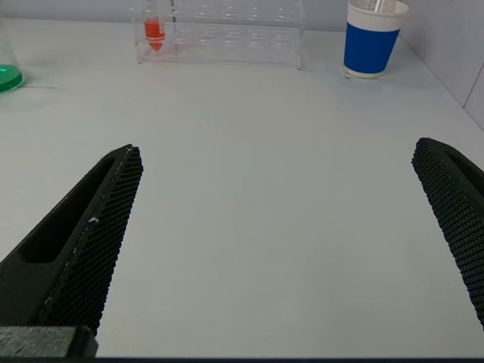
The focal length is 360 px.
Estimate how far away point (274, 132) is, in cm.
38.9
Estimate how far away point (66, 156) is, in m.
0.34
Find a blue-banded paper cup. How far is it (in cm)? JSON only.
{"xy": [373, 26], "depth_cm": 45.2}
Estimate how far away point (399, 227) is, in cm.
28.8
